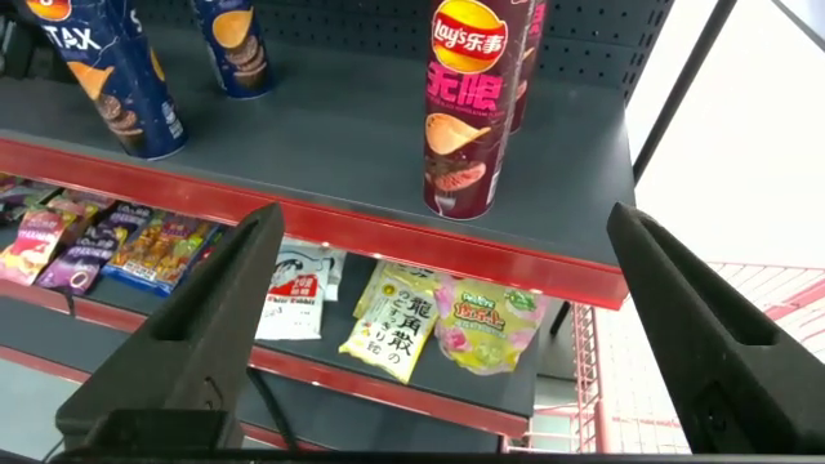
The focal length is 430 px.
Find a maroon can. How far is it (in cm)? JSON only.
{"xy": [471, 110], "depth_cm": 29.2}
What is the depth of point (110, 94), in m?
0.372
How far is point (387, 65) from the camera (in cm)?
57.7
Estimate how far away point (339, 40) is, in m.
0.596
